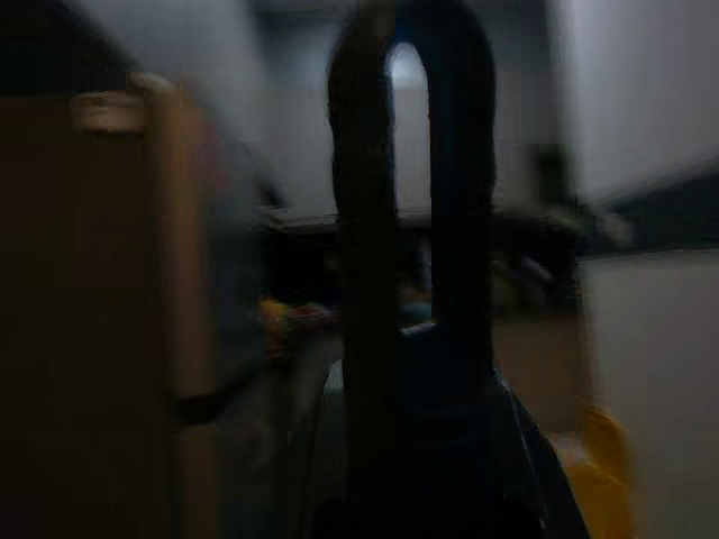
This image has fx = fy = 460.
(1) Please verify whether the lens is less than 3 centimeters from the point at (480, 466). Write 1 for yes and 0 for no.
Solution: 0
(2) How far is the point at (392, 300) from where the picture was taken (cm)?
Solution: About 6.6 centimeters
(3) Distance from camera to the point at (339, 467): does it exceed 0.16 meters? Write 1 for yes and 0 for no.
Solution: 0
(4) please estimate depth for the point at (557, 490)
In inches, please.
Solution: About 2.8 inches
